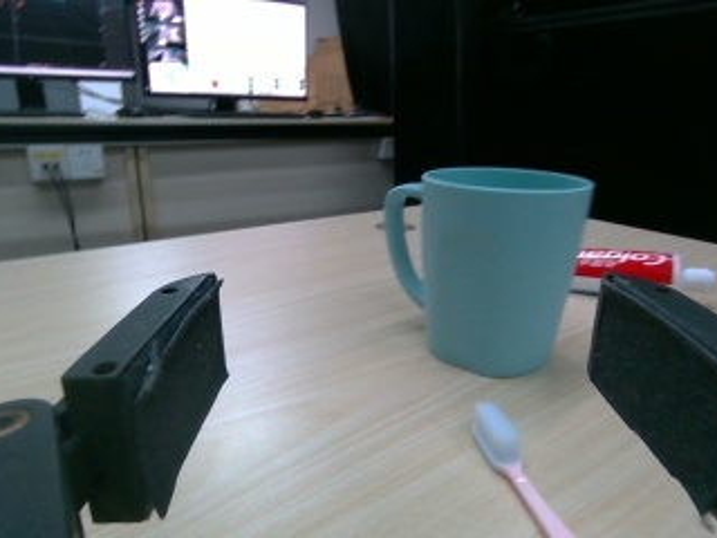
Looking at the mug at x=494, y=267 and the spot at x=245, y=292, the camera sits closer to the mug at x=494, y=267.
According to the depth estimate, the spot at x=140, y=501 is 2.6 inches from the camera.
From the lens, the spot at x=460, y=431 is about 8.4 inches away.
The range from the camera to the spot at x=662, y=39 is 43.7 inches.
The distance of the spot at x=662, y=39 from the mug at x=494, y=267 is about 47.4 inches.
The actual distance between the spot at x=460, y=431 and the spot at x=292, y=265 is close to 10.0 inches.
